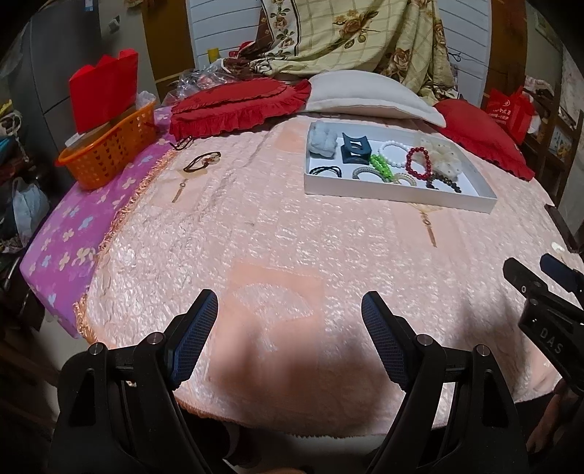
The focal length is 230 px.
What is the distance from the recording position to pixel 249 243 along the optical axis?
0.838ft

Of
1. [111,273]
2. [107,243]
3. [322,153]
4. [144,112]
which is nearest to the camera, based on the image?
[111,273]

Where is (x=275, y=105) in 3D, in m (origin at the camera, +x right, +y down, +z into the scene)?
(-0.030, -0.301, 0.442)

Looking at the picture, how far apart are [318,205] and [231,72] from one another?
0.909 meters

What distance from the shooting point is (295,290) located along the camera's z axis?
21.4 centimetres

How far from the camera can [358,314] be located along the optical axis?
194 millimetres

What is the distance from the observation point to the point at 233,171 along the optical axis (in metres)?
0.357

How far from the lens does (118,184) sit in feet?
1.266

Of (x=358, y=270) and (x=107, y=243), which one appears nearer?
(x=358, y=270)

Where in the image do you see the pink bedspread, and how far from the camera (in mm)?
(292, 237), 258 mm

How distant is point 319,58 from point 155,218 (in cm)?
99.3

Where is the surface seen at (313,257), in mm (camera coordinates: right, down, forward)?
(26, 20, 239)

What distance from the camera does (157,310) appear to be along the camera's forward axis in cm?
20.0

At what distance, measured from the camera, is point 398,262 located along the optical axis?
22.7 centimetres

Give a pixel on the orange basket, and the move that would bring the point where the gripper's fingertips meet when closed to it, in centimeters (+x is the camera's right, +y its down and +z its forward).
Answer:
(110,149), offset (-41.3, -24.1, 23.5)

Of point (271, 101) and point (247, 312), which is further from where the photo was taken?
point (271, 101)

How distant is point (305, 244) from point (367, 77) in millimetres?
542

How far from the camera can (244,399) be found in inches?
5.81

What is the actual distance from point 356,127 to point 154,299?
460 mm
